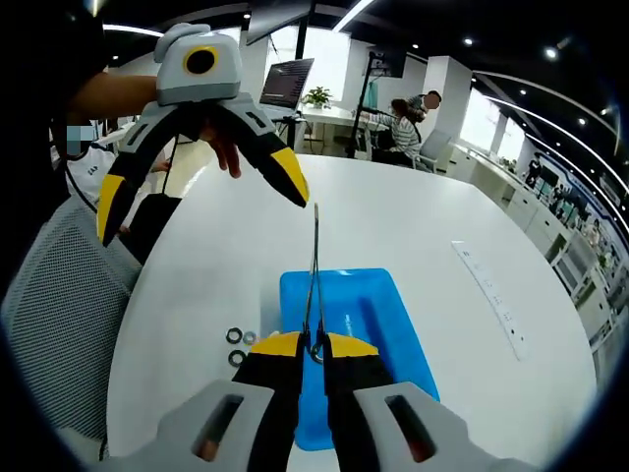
Prompt: Depth to the spot at pixel <282, 108>, please. Measure in centimeters.
Response: 69.9 cm

Prompt: what depth is the spot at pixel <212, 253> at
Measure in centimeters.
Response: 28.1 cm

Prompt: Estimate, in the real 3D scene, the distance from the spot at pixel <212, 253> to the spot at pixel <429, 359>. Measure in centimeters.
Response: 32.7 cm

Prompt: Checking: how far is the spot at pixel <365, 157> from my camera right now? Measure in centimeters.
Response: 221.5 cm

Prompt: Estimate the distance from the camera to the spot at pixel <429, 359>. Measure in centimeters.
Response: 19.3 cm

Prompt: Give the depth of the spot at pixel <147, 324> relative to the camera. Measure in centimeters.
Response: 17.4 cm

